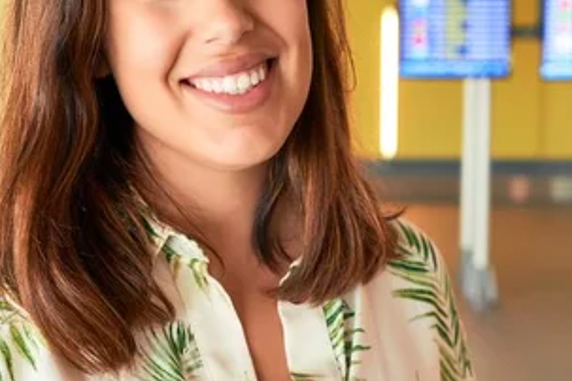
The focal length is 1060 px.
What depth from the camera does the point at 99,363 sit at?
43.1 inches

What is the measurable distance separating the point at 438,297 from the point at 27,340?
542 millimetres

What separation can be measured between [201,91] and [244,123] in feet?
0.19

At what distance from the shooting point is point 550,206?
933 centimetres

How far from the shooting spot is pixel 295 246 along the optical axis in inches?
53.6

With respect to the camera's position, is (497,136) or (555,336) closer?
(555,336)

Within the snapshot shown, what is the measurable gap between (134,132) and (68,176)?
0.12 m

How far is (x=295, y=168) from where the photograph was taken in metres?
1.37

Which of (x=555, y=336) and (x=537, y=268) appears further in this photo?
(x=537, y=268)

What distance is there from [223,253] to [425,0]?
4.42 meters

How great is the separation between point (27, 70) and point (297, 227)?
1.34 ft

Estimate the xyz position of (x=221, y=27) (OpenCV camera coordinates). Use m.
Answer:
(-0.07, -0.17, 1.08)

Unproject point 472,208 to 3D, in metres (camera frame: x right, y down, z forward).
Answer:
(1.12, 0.11, 6.34)

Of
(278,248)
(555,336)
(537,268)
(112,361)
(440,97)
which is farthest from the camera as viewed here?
(440,97)

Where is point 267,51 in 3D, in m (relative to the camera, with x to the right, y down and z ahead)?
(-0.02, -0.15, 1.14)

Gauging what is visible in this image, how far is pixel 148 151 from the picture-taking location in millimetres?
1260

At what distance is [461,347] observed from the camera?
1.41 metres

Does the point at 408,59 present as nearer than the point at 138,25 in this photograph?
No

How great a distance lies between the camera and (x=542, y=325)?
533cm

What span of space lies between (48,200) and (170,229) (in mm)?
138

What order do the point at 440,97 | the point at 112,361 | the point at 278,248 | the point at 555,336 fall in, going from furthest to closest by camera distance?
the point at 440,97 → the point at 555,336 → the point at 278,248 → the point at 112,361

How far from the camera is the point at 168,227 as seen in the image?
47.2 inches

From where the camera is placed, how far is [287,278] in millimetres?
1270
